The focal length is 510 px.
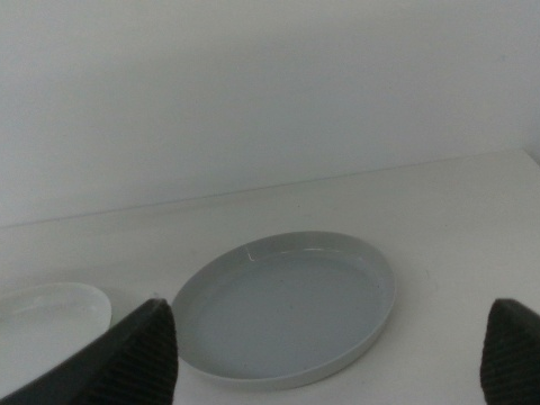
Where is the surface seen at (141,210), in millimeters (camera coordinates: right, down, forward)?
(-164, 11, 665)

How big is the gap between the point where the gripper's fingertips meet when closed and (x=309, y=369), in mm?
228

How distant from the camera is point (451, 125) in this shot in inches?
23.57

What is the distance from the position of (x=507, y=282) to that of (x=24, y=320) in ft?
1.372

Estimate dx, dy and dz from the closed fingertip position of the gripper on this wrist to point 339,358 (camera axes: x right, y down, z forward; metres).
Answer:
(0.032, 0.072, 0.218)

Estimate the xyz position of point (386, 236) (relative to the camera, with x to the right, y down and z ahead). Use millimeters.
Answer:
(114, 34, 493)

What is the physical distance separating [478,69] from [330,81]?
16.9cm

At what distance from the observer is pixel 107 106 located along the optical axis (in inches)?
24.79

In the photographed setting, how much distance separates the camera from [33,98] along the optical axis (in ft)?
2.081

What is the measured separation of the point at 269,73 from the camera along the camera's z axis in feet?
1.941

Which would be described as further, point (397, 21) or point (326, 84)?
point (326, 84)

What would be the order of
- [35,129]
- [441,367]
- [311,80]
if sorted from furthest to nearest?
[35,129]
[311,80]
[441,367]

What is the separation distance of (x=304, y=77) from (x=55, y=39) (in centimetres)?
28.5

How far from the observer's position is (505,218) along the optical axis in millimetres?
480

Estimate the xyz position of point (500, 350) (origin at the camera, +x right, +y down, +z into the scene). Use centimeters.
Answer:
(4.9, 3.2, 10.6)

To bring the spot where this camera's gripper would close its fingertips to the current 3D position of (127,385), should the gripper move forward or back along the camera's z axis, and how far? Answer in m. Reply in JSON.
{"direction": "back", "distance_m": 0.025}

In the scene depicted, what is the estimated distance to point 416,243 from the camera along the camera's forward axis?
18.61 inches

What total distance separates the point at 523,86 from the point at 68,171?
0.567 metres

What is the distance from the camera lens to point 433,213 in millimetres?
515

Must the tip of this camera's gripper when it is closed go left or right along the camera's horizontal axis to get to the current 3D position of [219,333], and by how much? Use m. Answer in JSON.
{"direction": "left", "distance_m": 0.053}

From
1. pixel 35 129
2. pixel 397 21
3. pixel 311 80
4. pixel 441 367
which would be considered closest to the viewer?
pixel 441 367

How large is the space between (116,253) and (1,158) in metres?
0.231

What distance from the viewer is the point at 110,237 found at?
60.9cm

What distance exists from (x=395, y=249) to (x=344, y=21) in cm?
26.0

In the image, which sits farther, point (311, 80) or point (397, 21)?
point (311, 80)

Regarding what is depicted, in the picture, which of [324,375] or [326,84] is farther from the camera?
[326,84]

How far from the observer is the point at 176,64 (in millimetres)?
597
